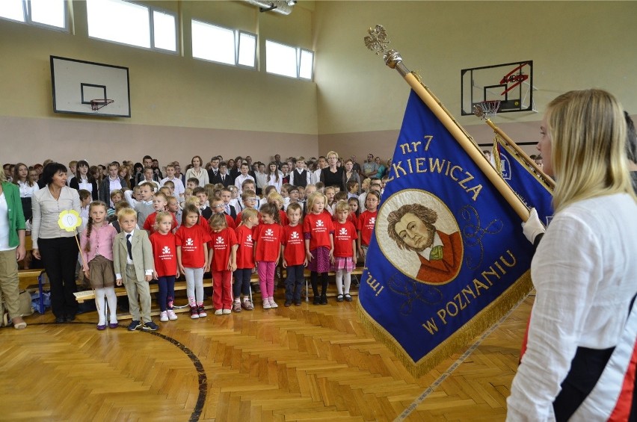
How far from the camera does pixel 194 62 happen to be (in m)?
13.5

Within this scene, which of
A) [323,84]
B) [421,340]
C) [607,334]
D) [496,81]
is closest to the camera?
[607,334]

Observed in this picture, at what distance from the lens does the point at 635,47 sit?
10906 millimetres

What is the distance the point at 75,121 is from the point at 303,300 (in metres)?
8.17

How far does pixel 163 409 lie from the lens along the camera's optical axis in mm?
3207

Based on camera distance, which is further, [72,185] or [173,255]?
[72,185]

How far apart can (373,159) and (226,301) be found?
1033 cm

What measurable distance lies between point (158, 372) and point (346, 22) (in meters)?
14.7

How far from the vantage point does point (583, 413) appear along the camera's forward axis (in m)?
1.14

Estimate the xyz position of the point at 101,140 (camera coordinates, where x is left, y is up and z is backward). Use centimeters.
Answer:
(539, 176, -1150)

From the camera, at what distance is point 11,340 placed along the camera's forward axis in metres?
4.71

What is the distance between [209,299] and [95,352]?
1.97 metres

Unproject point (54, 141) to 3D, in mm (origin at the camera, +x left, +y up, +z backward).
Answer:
(6134, 1614, -10758)

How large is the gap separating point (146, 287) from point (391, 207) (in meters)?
3.67

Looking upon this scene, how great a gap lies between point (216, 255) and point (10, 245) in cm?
220

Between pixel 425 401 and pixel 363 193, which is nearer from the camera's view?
pixel 425 401

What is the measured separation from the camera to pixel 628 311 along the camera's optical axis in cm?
112

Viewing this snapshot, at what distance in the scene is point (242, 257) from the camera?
571 centimetres

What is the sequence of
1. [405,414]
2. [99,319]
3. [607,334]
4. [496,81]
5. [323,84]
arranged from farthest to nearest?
[323,84], [496,81], [99,319], [405,414], [607,334]

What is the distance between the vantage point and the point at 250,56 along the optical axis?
49.4ft

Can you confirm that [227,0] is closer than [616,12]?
No

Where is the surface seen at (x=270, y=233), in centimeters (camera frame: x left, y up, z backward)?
(61, -28, -583)

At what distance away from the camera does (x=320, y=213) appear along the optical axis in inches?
239
